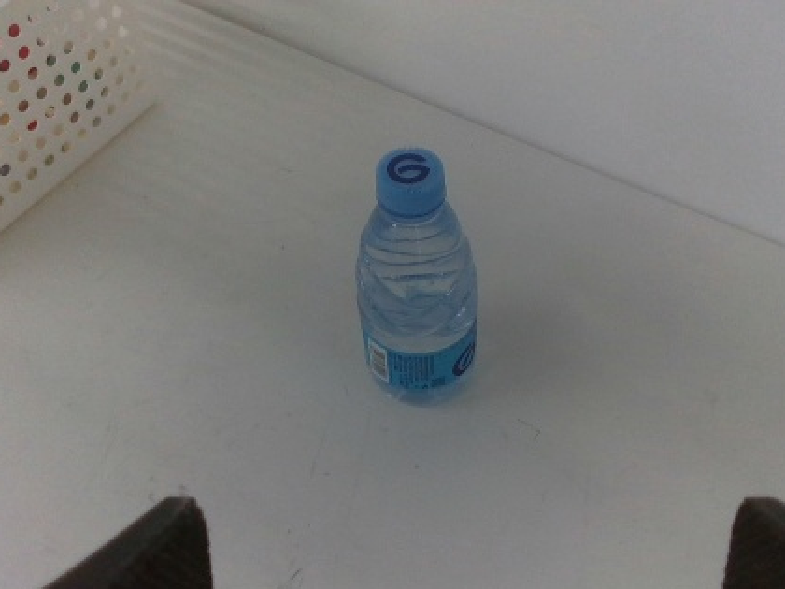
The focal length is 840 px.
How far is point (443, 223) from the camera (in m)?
0.393
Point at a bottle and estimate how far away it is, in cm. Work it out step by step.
Location: (415, 272)
Opposite edges: (357, 275), (475, 275)
Span in the image = 475 − 357 = 118 px
Real span ≈ 6.0 cm
Distance = focal length × real span ÷ span in the image = 840 × 6.0 ÷ 118 = 42.7 cm
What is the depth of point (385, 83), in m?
0.669
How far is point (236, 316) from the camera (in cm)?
52.9
